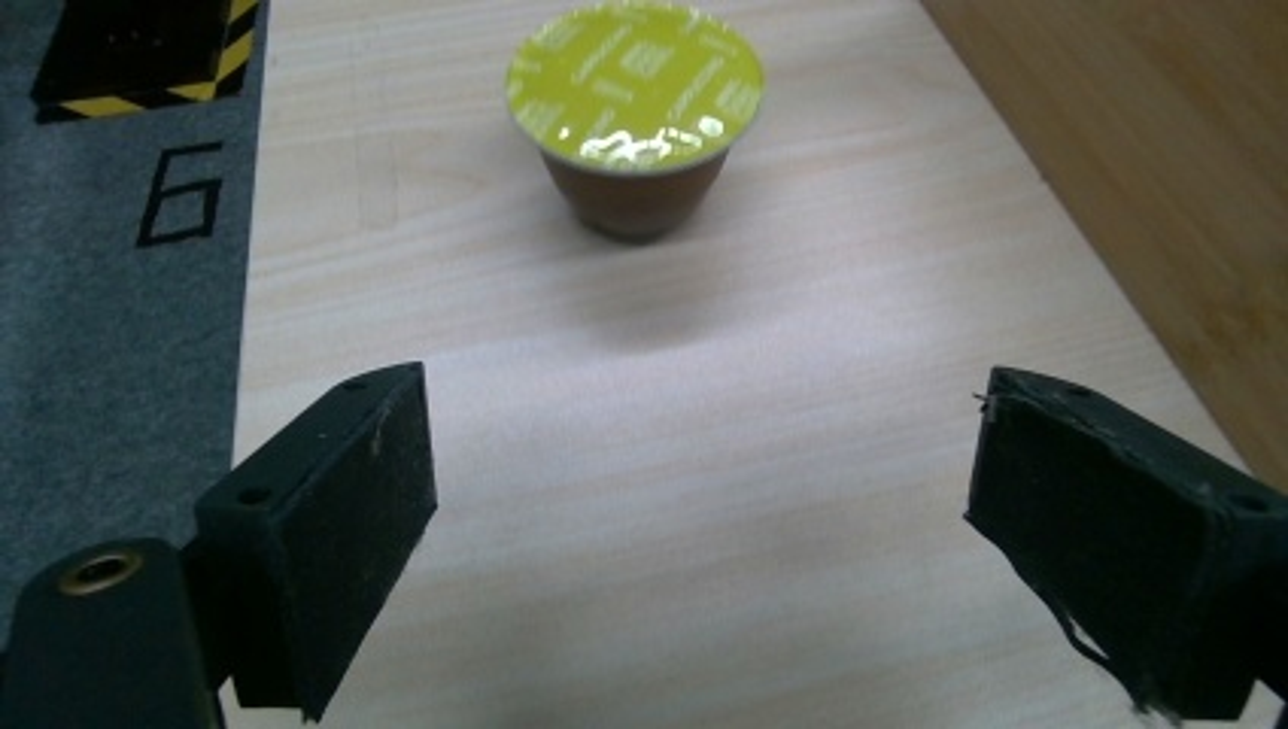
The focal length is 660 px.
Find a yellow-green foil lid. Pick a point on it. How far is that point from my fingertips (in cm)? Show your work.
Where the fingertips would meet: pixel (700, 408), depth ~ 11.4 cm
Yellow-green foil lid: pixel (636, 77), depth ~ 13.2 cm
Ahead = object depth - fingertip depth = 13.2 - 11.4 = 1.8 cm
Right of the fingertips ~ -1.1 cm
Down from the fingertips ~ -6.5 cm
Distance = sqrt(ahead**2 + right**2 + down**2) = sqrt(1.8**2 + (-1.1)**2 + (-6.5)**2) = 6.8 cm
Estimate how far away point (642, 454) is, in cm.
13.2
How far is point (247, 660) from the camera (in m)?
0.063
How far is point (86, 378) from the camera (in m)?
0.856
